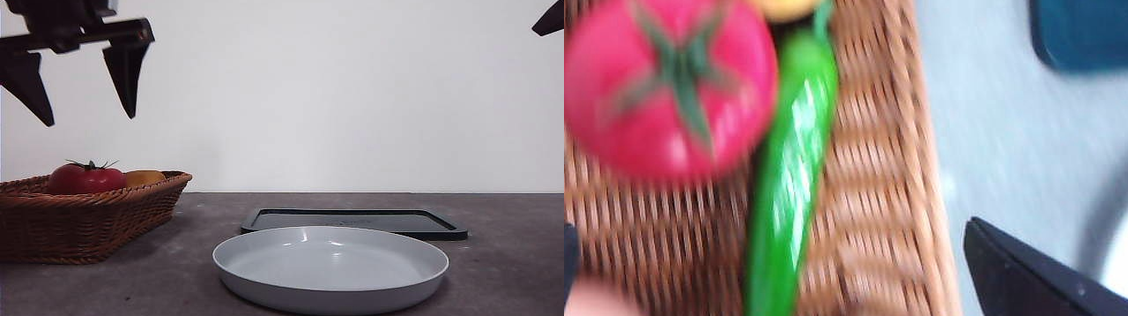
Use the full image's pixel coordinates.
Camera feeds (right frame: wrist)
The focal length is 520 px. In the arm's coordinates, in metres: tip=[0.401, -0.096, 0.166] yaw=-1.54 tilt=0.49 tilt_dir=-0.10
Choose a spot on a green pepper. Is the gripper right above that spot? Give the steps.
Green pepper: at (788, 178)
Where the gripper would land: (759, 208)
Gap right in the picture ≈ 0.013 m
Gap up in the picture ≈ 0.014 m
Picture right, in the arm's axes = (cos(yaw), sin(yaw)) = (cos(-1.54), sin(-1.54)) = (0.031, -1.000)
Picture up, in the arm's axes = (-sin(yaw), cos(yaw)) = (1.000, 0.031)
Move = gap right * picture right + gap up * picture up = 0.013 * (0.031, -1.000) + 0.014 * (1.000, 0.031) = (0.014, -0.013) m
New position = tip + move = (0.401, -0.096) + (0.014, -0.013) = (0.415, -0.109) m
Distance to move = sqrt(0.014^2 + (-0.013)^2) = 0.019 m
Lined up (within 0.02 m)? 0.019 < 0.02, so yes
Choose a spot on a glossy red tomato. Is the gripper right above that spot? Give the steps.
Glossy red tomato: at (668, 71)
Where the gripper would land: (759, 208)
Gap right in the picture ≈ -0.033 m
Gap up in the picture ≈ 0.050 m
Picture right, in the arm's axes = (cos(yaw), sin(yaw)) = (cos(-1.54), sin(-1.54)) = (0.031, -1.000)
Picture up, in the arm's axes = (-sin(yaw), cos(yaw)) = (1.000, 0.031)
Move = gap right * picture right + gap up * picture up = -0.033 * (0.031, -1.000) + 0.050 * (1.000, 0.031) = (0.049, 0.035) m
New position = tip + move = (0.401, -0.096) + (0.049, 0.035) = (0.450, -0.061) m
Distance to move = sqrt(0.049^2 + 0.035^2) = 0.060 m
Lined up (within 0.02 m)? 0.060 >= 0.02, so no
